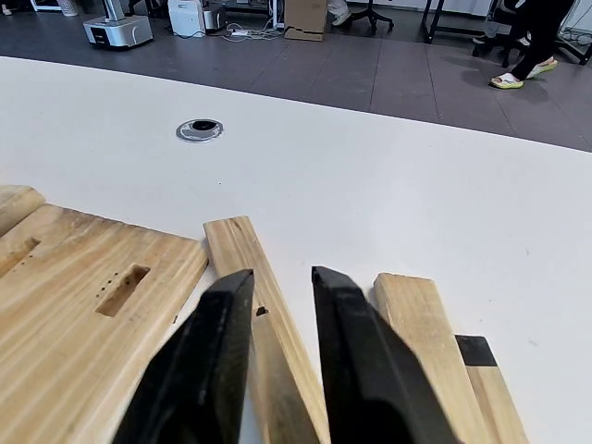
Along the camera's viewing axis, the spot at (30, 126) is 33.3 cm out.
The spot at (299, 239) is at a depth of 22.3 cm.
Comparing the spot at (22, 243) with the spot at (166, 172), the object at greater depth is the spot at (166, 172).
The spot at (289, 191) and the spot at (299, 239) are 5.9 cm apart.
